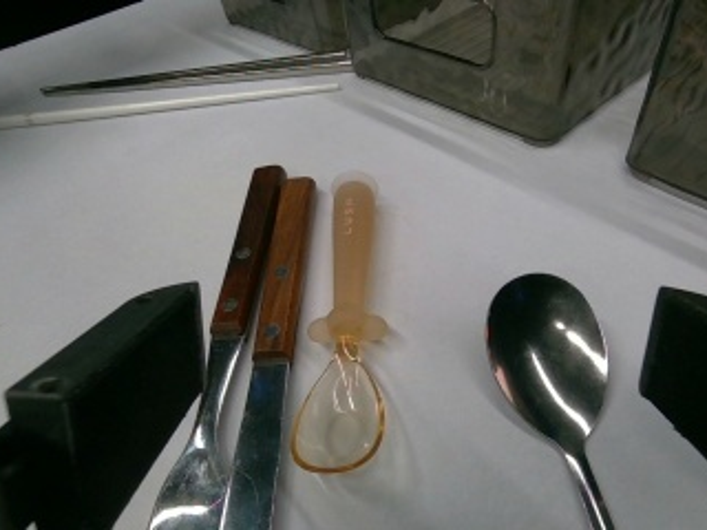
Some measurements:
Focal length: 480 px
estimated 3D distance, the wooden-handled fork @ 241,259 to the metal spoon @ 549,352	12 cm
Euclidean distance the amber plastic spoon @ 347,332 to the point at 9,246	20 cm
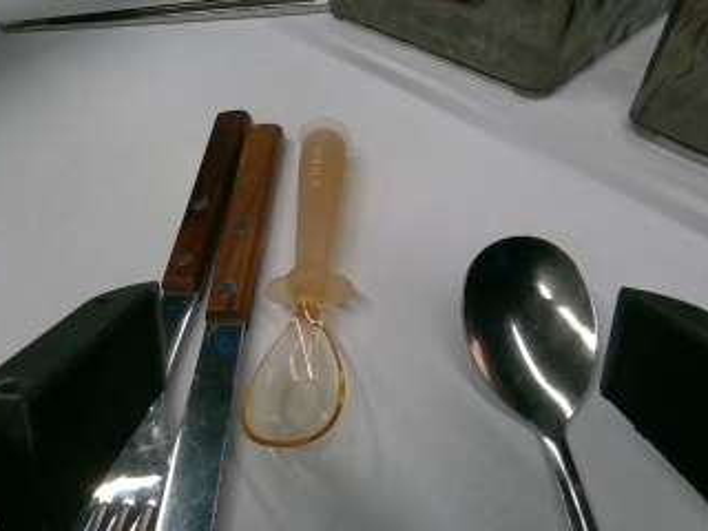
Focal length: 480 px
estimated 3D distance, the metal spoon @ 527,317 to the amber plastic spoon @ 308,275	6 cm
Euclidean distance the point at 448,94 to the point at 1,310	20 cm
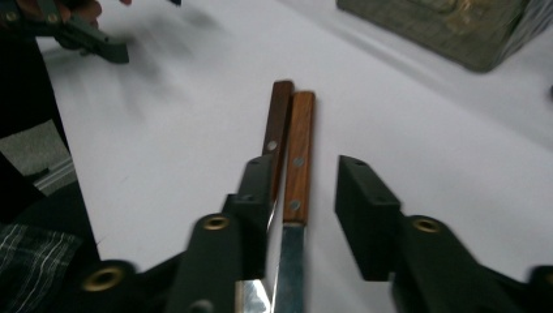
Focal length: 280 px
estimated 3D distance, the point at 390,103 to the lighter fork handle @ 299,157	8 cm
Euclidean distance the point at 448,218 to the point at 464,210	1 cm
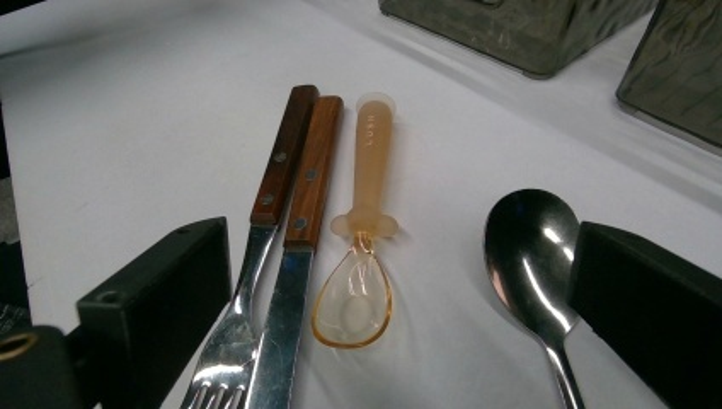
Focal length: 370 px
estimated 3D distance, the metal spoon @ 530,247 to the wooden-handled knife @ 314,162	10 cm
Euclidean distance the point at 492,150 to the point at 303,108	10 cm
